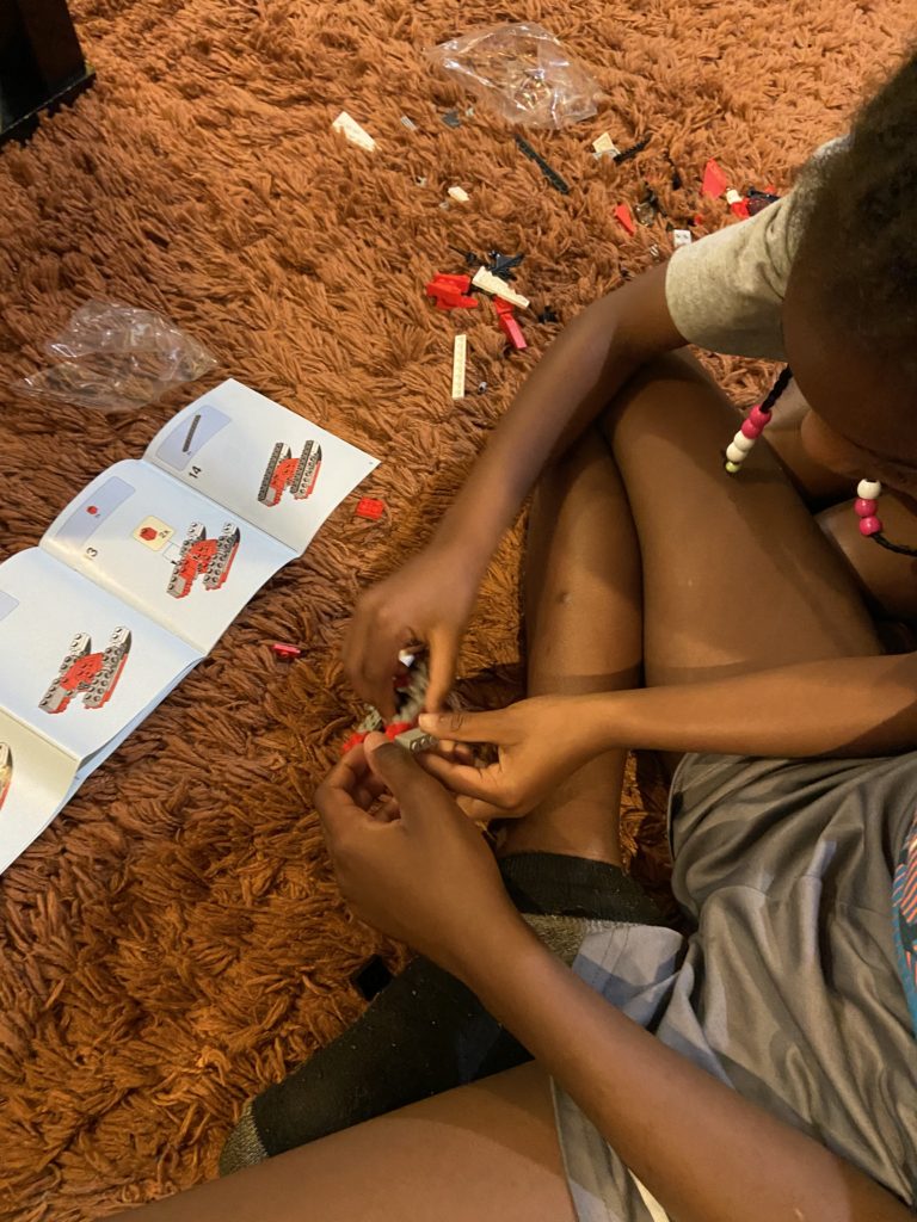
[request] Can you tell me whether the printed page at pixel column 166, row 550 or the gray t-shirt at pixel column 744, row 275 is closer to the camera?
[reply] the gray t-shirt
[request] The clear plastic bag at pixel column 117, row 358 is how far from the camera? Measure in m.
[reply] 0.899 meters
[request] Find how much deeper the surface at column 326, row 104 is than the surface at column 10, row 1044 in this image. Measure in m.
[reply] 0.331 meters
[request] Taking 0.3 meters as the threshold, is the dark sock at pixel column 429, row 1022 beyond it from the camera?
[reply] yes
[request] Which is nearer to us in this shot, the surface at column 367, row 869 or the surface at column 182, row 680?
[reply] the surface at column 367, row 869
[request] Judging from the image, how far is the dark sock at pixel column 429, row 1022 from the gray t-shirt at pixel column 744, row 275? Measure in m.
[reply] 0.388 meters
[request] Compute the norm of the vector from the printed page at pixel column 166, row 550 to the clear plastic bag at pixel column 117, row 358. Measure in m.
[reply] 0.149 meters
